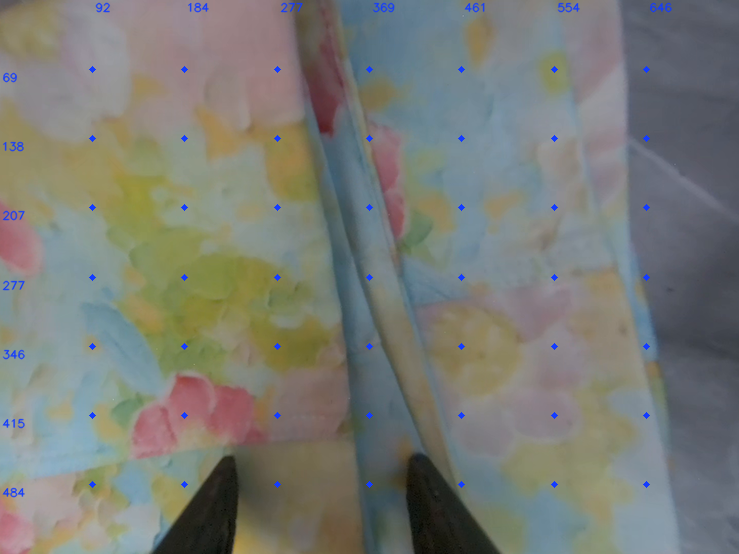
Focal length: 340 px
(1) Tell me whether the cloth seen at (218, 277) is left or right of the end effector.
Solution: left
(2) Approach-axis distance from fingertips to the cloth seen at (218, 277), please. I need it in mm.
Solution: 14 millimetres
